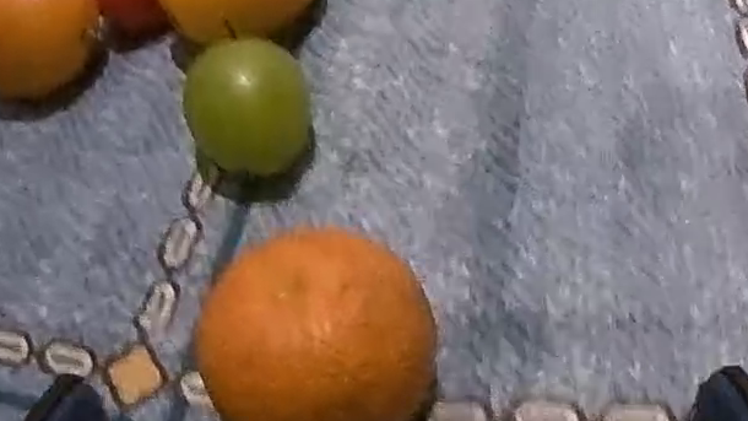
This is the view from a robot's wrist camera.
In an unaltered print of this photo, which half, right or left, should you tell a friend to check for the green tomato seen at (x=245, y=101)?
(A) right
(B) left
B

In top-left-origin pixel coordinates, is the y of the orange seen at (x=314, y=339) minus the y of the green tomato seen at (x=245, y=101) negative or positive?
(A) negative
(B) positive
B

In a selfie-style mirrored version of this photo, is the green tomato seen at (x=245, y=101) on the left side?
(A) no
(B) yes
A

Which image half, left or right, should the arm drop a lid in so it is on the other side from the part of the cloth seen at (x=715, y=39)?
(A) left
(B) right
A

